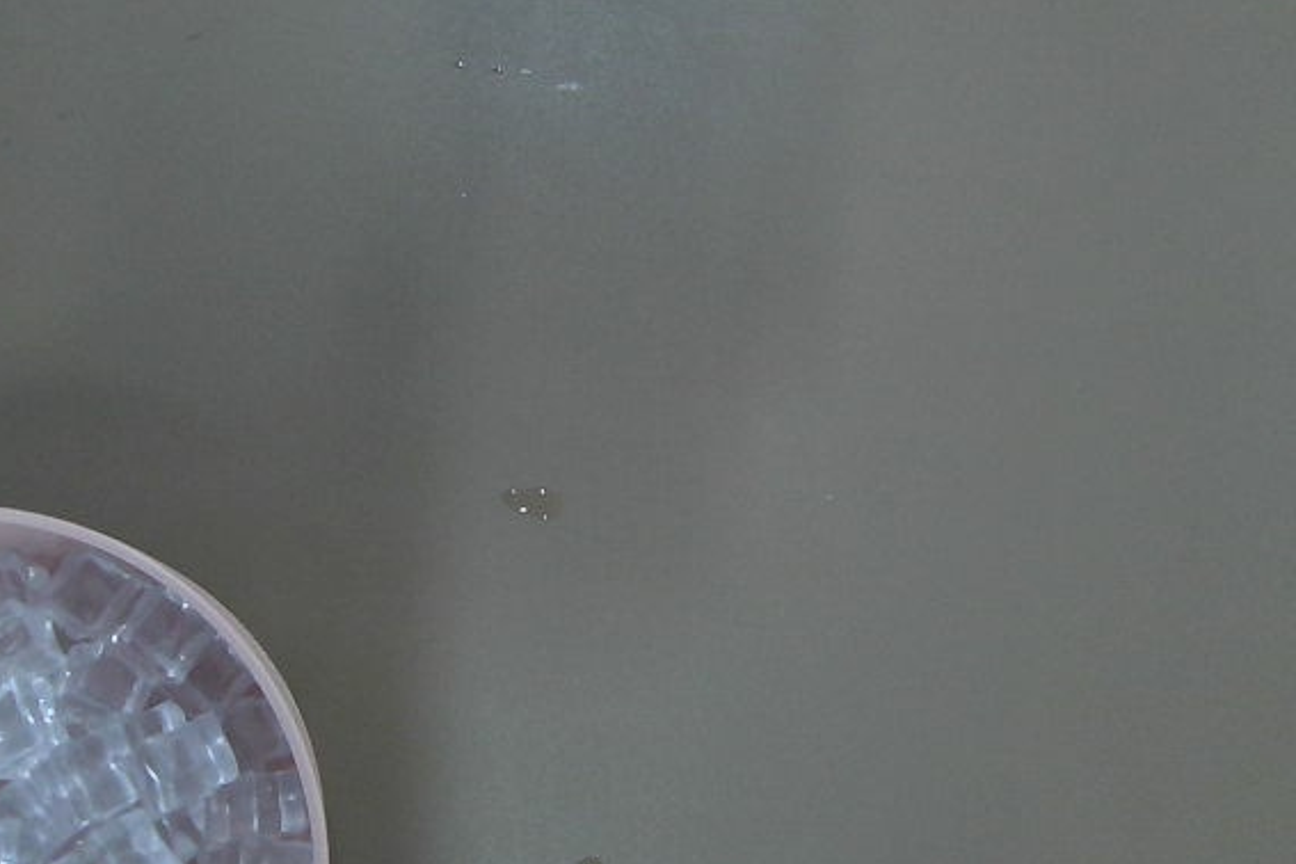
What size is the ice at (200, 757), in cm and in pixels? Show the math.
Actual size ≈ 2.5 cm
Opposite edges: (150, 780), (229, 745)
Size in pixels = √((229 - 150)² + (780 - 745)²) = 86 px
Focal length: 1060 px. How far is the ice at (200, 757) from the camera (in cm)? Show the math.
Depth = focal length × actual size / size in pixels = 1060 × 2.5 / 86 = 30.8 cm
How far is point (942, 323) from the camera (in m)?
0.40
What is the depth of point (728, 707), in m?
0.39
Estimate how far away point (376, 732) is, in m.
0.38
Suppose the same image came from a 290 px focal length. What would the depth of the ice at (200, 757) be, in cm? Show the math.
Depth = focal length × actual size / size in pixels = 290 × 2.5 / 86 = 8.4 cm
